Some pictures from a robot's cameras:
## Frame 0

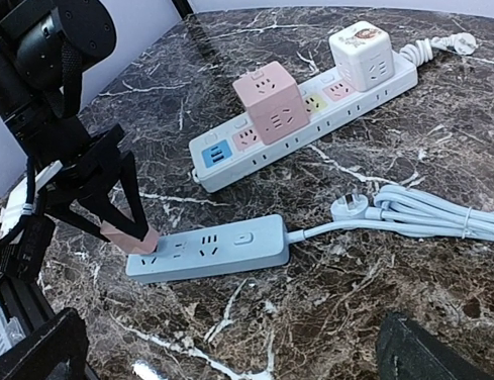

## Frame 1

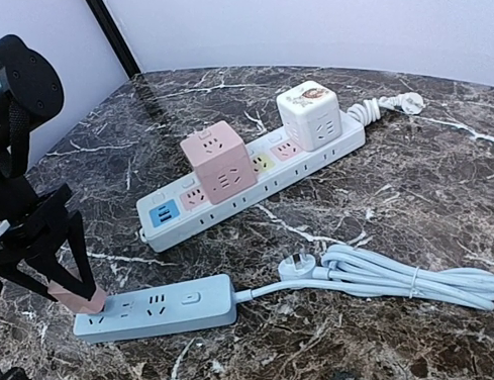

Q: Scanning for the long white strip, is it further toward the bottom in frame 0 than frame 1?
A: no
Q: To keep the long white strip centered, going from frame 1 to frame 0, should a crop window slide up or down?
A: up
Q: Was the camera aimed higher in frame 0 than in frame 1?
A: no
